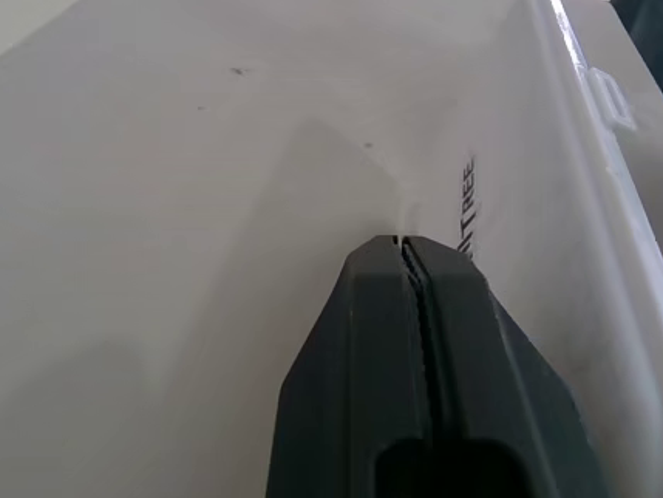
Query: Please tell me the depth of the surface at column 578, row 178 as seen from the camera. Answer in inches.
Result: 4.2 in
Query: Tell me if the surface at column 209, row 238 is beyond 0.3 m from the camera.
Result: No
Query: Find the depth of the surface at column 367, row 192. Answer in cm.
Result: 23.0 cm
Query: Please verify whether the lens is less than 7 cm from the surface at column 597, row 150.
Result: No
